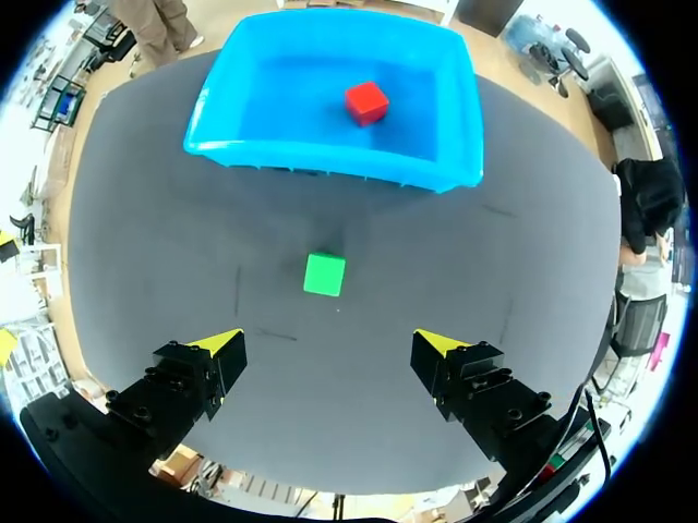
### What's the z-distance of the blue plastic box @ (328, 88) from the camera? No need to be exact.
20 cm.

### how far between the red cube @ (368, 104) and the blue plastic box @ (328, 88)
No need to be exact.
Straight line: 6 cm.

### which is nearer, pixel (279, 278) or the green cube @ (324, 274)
Pretty sure it's the green cube @ (324, 274).

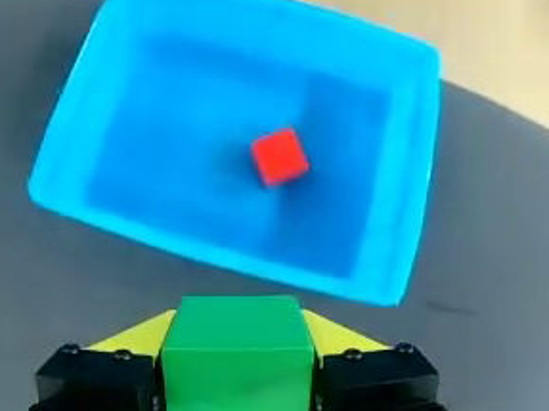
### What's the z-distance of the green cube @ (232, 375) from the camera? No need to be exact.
9 cm.

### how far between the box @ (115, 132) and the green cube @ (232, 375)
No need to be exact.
Straight line: 24 cm.

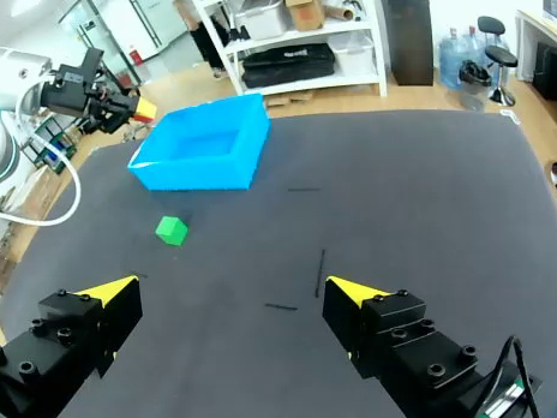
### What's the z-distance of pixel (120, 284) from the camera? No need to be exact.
9 cm.

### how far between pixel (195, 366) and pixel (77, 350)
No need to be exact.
Straight line: 24 cm.

